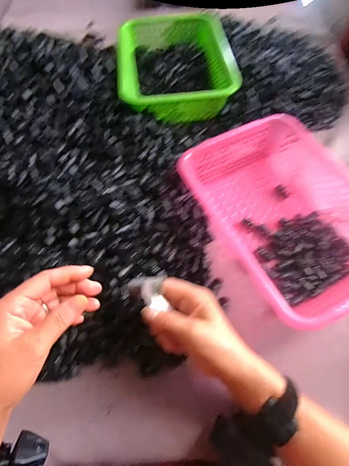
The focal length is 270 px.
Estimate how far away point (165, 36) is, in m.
0.55
